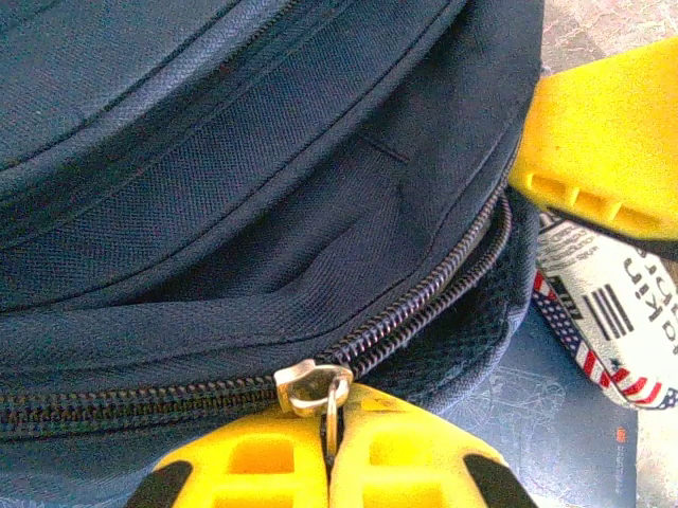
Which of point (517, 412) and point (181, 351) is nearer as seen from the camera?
point (181, 351)

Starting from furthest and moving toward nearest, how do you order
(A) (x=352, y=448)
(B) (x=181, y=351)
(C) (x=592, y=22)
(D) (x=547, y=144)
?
1. (C) (x=592, y=22)
2. (D) (x=547, y=144)
3. (B) (x=181, y=351)
4. (A) (x=352, y=448)

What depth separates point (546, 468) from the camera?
0.639ft

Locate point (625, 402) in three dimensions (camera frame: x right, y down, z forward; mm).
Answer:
(141, 71, 199)

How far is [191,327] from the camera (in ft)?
0.295

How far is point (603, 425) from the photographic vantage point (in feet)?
0.697

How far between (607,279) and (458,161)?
121 millimetres

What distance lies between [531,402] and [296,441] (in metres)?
0.168

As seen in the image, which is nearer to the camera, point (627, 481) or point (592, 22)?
point (627, 481)

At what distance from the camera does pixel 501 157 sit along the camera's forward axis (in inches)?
4.43

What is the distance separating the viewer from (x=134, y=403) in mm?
83

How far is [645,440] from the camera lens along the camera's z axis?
221 mm

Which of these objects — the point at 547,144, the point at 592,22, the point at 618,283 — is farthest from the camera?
the point at 592,22

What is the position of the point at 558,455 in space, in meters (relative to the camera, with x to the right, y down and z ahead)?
(0.108, 0.097, 0.199)

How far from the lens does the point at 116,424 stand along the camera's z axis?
0.084 m

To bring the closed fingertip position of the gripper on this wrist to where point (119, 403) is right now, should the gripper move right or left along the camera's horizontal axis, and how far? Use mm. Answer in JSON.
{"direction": "left", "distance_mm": 44}

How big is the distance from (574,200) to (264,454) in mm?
102

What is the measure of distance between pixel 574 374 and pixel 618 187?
141mm

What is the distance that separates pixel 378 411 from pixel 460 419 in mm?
124

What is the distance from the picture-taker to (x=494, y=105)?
118mm

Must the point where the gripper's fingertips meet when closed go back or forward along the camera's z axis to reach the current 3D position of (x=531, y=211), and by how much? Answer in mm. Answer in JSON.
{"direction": "forward", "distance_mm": 35}

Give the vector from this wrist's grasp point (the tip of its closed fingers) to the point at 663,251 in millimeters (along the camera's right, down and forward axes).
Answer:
(87, -36, 17)

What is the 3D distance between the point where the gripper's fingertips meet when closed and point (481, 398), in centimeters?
12.0

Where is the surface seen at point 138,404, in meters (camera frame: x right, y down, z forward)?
(-0.039, 0.030, 0.083)

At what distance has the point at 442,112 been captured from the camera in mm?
128

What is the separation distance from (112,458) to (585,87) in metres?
0.151
